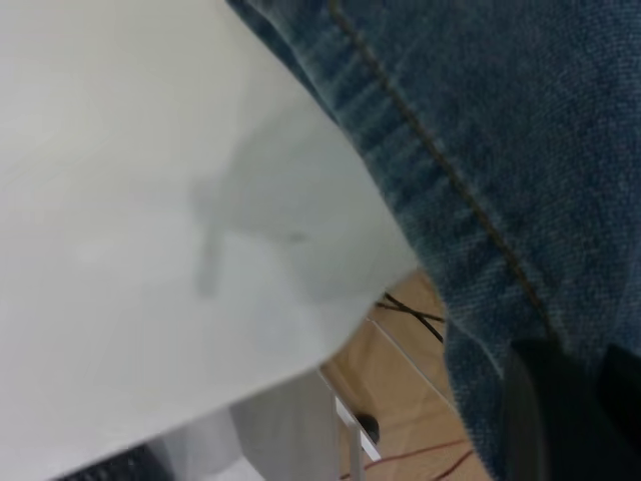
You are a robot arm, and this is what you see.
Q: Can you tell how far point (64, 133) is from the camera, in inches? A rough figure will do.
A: 9 in.
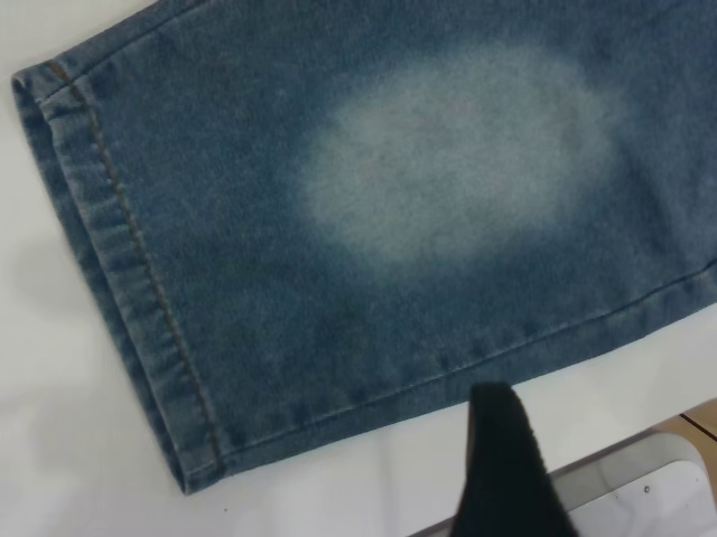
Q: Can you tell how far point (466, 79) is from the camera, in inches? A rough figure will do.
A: 11 in.
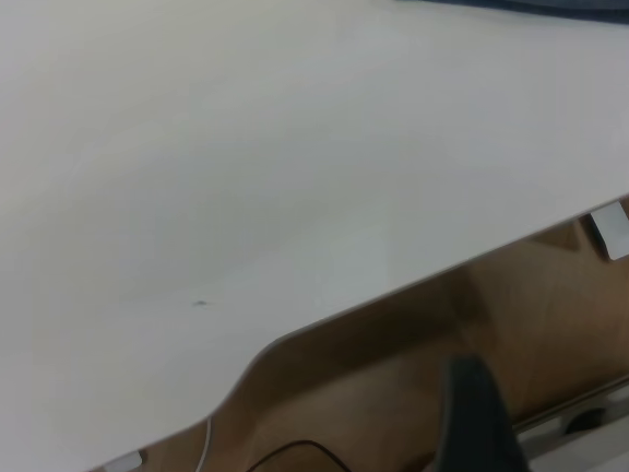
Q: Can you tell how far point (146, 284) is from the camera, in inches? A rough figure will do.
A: 15 in.
